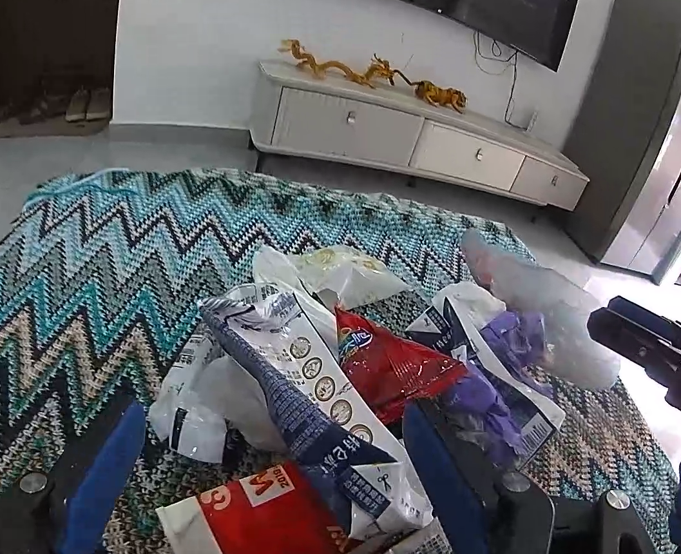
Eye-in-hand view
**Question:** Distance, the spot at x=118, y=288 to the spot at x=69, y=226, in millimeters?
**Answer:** 94 millimeters

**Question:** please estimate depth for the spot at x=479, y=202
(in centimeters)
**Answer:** 190.8 centimeters

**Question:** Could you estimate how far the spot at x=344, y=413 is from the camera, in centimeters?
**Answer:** 15.6 centimeters

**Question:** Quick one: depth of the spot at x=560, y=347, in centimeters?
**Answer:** 27.4 centimeters

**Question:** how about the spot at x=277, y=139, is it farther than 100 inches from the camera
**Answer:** no

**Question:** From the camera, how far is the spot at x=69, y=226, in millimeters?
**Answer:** 277 millimeters

